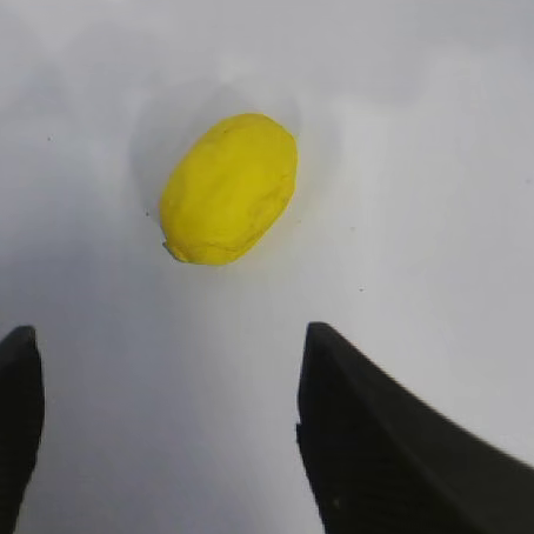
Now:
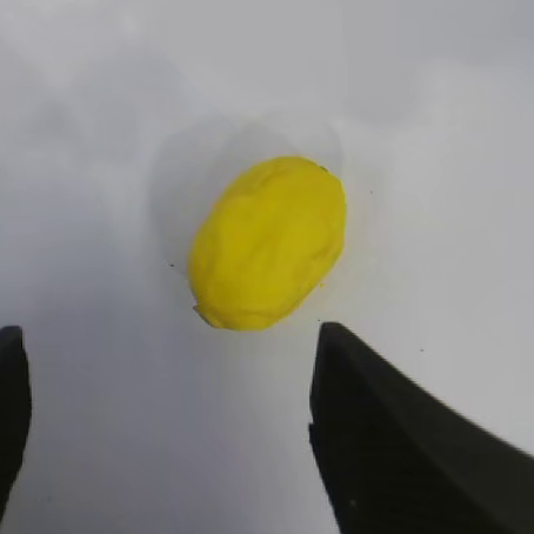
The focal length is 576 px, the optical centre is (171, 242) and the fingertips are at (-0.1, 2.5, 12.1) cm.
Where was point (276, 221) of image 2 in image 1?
[235, 164]
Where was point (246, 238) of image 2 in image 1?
[210, 178]
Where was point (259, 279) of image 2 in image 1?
[220, 213]
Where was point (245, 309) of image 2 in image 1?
[205, 242]
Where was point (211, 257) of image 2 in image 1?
[178, 195]
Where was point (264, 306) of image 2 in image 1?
[221, 239]
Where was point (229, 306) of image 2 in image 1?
[192, 238]
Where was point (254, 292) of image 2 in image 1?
[213, 226]
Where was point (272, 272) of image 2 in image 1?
[230, 207]
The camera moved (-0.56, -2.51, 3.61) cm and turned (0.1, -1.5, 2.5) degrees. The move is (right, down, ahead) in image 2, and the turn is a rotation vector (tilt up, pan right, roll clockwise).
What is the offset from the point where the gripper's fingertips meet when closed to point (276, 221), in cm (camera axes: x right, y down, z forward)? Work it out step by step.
Match in image 1: (235, 164)
Lens distortion: small
Without the rotation = (235, 164) rotated by (-0.1, 1.5, -2.5) degrees = (247, 162)
Shift in y = 162 - 221 = -59 px
Pixels from centre = 162 - 242 = -80 px
Depth = (focal length * move down - pixels from centre * move ahead) / shift = (576 * (-2.51) - (-80) * 3.61) / (-59) = (-1445.76 - (-288.8)) / (-59) = -1156.96 / (-59) = 19.6 cm
Right of the camera = (x - centre x) * depth / focal length = (276 - 171) * 19.6 / 576 = 3.6 cm
Down from the camera = (y - centre y) * depth / focal length = (221 - 242) * 19.6 / 576 = -0.7 cm
Offset = (right, down, depth) - fingertips = (3.6, -0.7, 19.6) - (-0.1, 2.5, 12.1) = (3.7, -3.2, 7.5) cm
Between the fingers? no
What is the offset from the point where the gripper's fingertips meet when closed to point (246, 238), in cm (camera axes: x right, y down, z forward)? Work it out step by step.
Match in image 1: (210, 178)
Lens distortion: small
Without the rotation = (210, 178) rotated by (-0.1, 1.5, -2.5) degrees = (222, 177)
Shift in y = 177 - 238 = -61 px
Pixels from centre = 177 - 242 = -65 px
Depth = (focal length * move down - pixels from centre * move ahead) / shift = (576 * (-2.51) - (-65) * 3.61) / (-61) = (-1445.76 - (-234.65)) / (-61) = -1211.11 / (-61) = 19.9 cm
Right of the camera = (x - centre x) * depth / focal length = (246 - 171) * 19.9 / 576 = 2.6 cm
Down from the camera = (y - centre y) * depth / focal length = (238 - 242) * 19.9 / 576 = -0.1 cm
Offset = (right, down, depth) - fingertips = (2.6, -0.1, 19.9) - (-0.1, 2.5, 12.1) = (2.7, -2.6, 7.8) cm
Between the fingers? no
